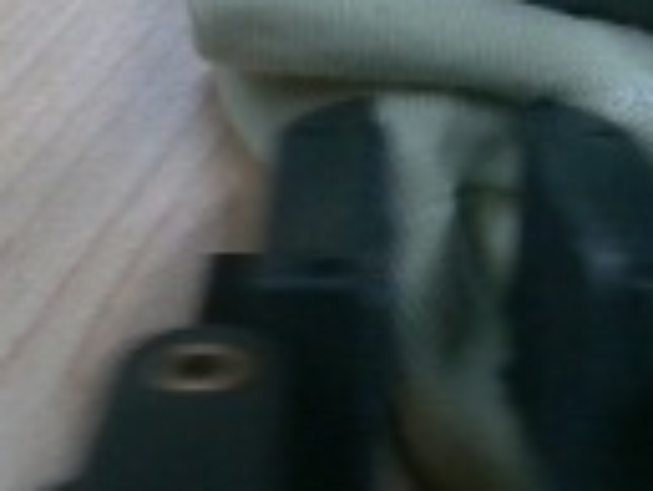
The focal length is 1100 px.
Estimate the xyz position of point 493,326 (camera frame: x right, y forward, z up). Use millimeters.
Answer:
(14, 92, -7)

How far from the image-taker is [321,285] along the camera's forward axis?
0.07 metres

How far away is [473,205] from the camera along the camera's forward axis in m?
0.09

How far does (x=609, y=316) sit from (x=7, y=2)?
0.08 meters

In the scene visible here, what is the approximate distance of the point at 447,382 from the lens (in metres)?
0.09

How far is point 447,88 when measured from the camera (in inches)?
3.70

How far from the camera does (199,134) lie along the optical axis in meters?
0.12

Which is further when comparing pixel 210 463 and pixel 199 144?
pixel 199 144

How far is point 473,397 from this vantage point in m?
0.09

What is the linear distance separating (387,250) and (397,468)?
0.03 m

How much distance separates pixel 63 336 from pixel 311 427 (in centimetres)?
4.7

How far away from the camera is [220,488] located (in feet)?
0.18

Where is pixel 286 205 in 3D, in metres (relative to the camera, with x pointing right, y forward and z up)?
(-0.003, 0.077, 0.003)

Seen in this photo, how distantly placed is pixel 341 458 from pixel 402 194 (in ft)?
0.10

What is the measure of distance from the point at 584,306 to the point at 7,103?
0.07 metres

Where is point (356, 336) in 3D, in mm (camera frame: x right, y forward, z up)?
(2, 68, -5)

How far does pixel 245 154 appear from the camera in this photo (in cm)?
11.7

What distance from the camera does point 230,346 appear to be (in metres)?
0.07
